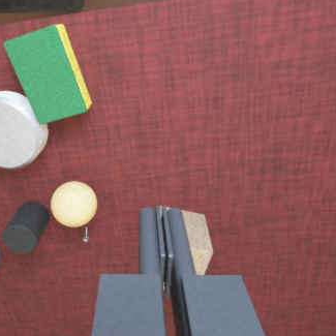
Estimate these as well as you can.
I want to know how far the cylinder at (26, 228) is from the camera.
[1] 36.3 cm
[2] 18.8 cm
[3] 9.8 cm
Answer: [1] 36.3 cm
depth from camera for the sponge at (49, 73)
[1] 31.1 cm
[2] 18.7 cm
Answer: [1] 31.1 cm
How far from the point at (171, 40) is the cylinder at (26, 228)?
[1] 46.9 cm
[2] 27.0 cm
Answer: [2] 27.0 cm
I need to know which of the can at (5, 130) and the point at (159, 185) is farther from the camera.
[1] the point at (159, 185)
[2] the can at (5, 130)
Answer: [1] the point at (159, 185)
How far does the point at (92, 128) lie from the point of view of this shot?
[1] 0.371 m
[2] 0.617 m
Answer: [1] 0.371 m
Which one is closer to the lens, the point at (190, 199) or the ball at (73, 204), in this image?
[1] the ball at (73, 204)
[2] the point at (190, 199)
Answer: [1] the ball at (73, 204)
